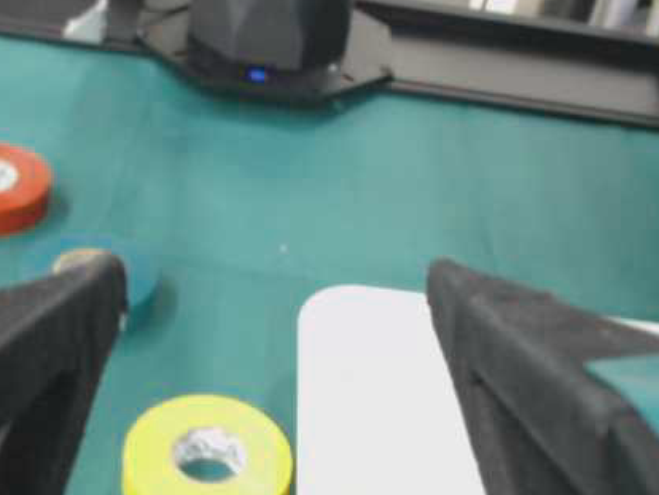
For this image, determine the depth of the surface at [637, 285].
Its depth is about 659 mm.
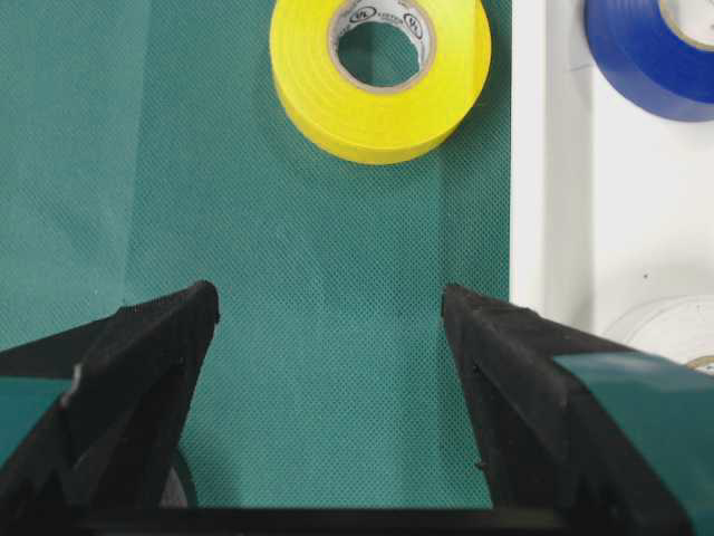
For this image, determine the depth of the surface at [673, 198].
Its depth is about 260 mm.
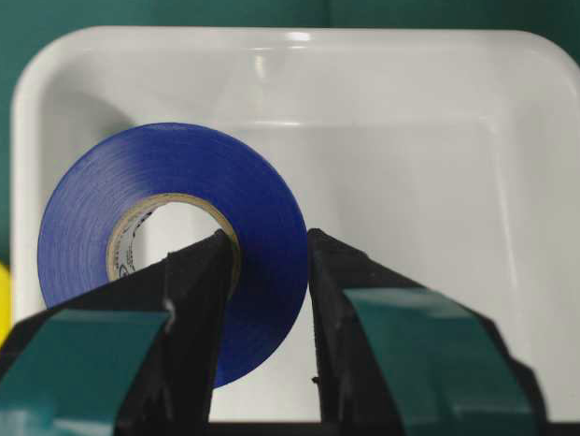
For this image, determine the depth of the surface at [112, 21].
Its depth is about 262 mm.
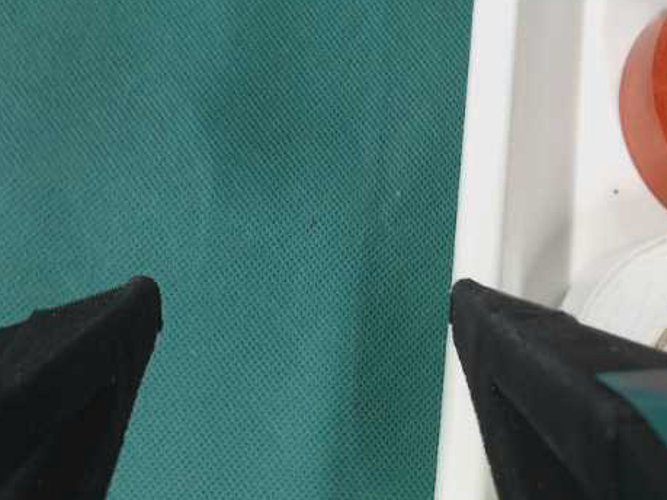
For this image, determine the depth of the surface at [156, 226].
Its depth is about 237 mm.
